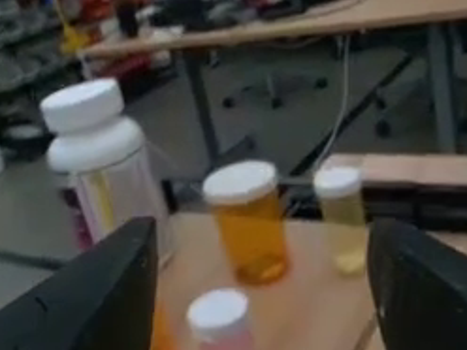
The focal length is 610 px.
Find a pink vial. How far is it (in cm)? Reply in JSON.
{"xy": [217, 315], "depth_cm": 25.8}
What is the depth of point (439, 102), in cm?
252.9
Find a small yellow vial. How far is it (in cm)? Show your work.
Position in the image: (241, 185)
Edges: (237, 164), (255, 283)
Span in pixels = sqrt((255 - 237)^2 + (283 - 164)^2) = 120 px
Real span ≈ 7.5 cm
Distance from the camera = focal length * real span / span in pixels = 610 * 7.5 / 120 = 38.1 cm
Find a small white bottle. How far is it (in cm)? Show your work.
Position in the image: (98, 160)
Edges: (61, 192), (149, 164)
Span in pixels = sqrt((149 - 61)^2 + (192 - 164)^2) = 92 px
Real span ≈ 6.0 cm
Distance from the camera = focal length * real span / span in pixels = 610 * 6.0 / 92 = 39.8 cm
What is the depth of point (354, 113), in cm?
330.4
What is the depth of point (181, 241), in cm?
45.4
